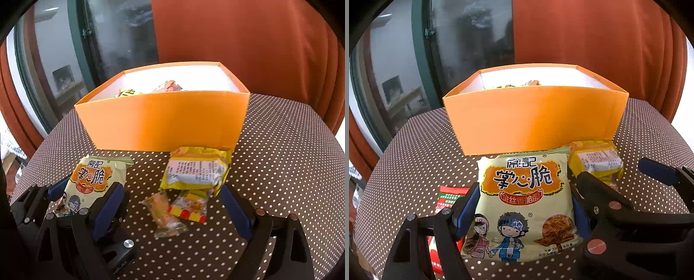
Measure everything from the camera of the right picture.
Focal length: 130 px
Checking the noodle snack bag @ 524,206 against pixel 510,144, the one with less depth is the noodle snack bag @ 524,206.
The estimated depth of the orange box @ 534,118 from the camera is 17.1 centimetres.
Between pixel 450,222 and pixel 481,156, the one that comes first in depth is pixel 450,222.
Pixel 449,218 sits 6.3 centimetres from the camera.
The distance between the camera and pixel 501,93 comes out to 14.4 centimetres.
The distance from the camera to pixel 528,102 is 15.3 centimetres.
Pixel 510,233 is at a depth of 7.2 centimetres.
The actual distance between the orange box @ 534,118 and the noodle snack bag @ 524,206 is close to 12.0 centimetres.
